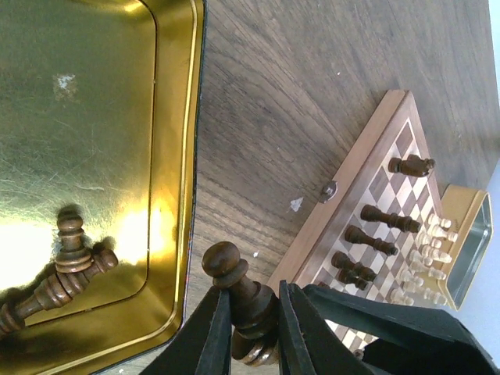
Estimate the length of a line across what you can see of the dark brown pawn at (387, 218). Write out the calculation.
Physical size ≈ 5.5 cm
Edges: (362, 211), (420, 228)
Apparent size = √((420 − 362)² + (228 − 211)²) = 60 px
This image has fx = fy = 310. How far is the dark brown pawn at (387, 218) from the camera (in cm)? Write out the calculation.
Depth = focal length × physical size ÷ apparent size = 310 × 5.5 ÷ 60 = 28.4 cm
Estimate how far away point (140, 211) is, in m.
0.182
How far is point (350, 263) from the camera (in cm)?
28.9
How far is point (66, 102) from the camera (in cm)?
14.5
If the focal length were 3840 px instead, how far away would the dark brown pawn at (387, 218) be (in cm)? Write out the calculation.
Depth = focal length × physical size ÷ apparent size = 3840 × 5.5 ÷ 60 = 352.0 cm
